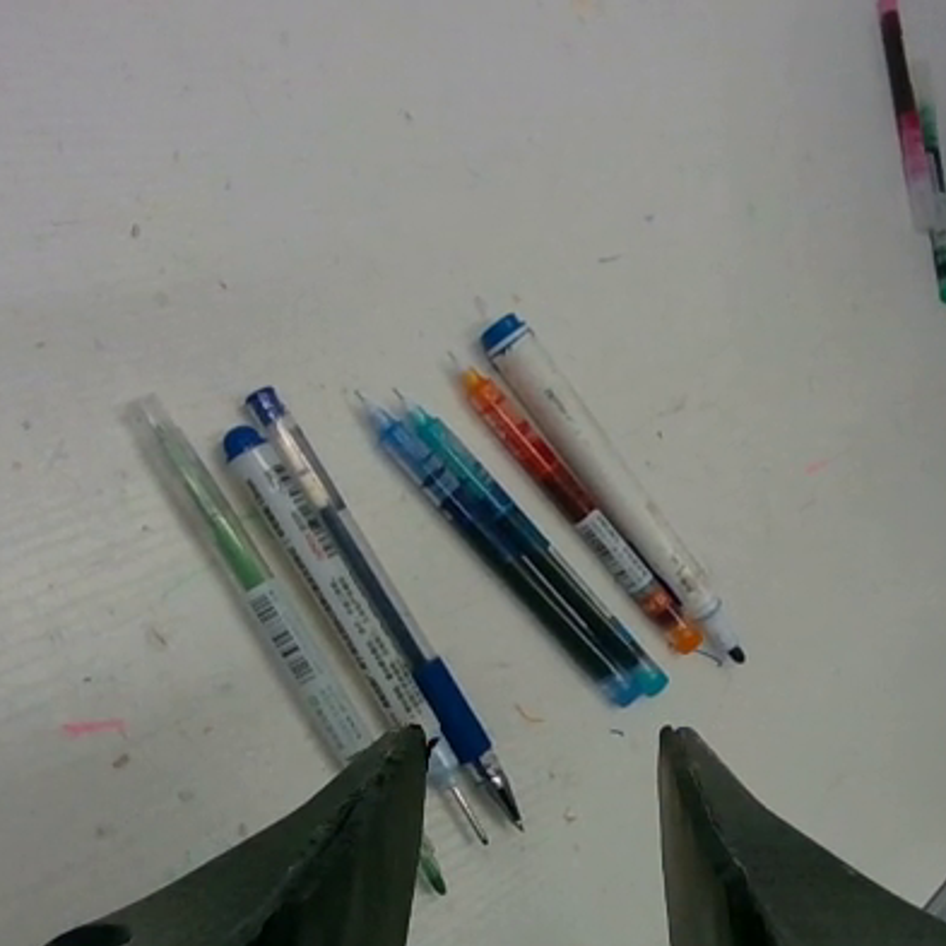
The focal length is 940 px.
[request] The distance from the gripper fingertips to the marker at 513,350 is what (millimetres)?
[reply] 170 mm
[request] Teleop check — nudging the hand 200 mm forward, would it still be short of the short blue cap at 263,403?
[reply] no
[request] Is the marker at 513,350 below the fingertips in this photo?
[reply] no
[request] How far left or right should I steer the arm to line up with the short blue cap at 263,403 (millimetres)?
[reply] left by 80 mm
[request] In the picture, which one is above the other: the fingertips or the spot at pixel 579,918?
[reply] the fingertips
